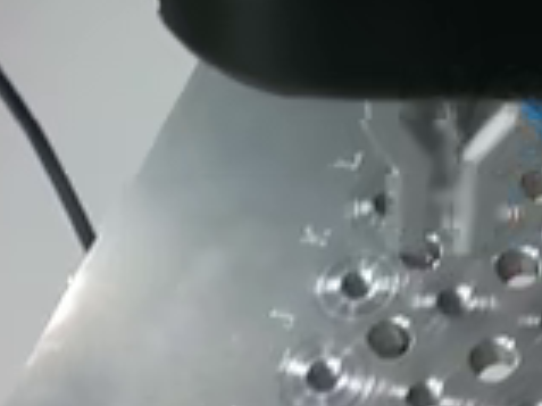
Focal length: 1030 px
- what depth is the spot at [376, 240] at
Use centimetres. Use a full sentence.
- The range from the camera to the spot at [376, 240] is 21.0 centimetres.
- How far does the spot at [523, 206] lie from the point of view of this shot (centimetres)? Use a full sentence.
- The spot at [523, 206] appears at a camera distance of 20.4 centimetres.
- Estimate how far from the lens the spot at [298, 329] is. Use centimetres. Use a full sentence.
- Along the camera's viewing axis, the spot at [298, 329] is 20.3 centimetres out.
- I want to know how far the spot at [485, 179] is from the camera. Use centimetres. Use a full sentence.
- The range from the camera to the spot at [485, 179] is 21.1 centimetres.
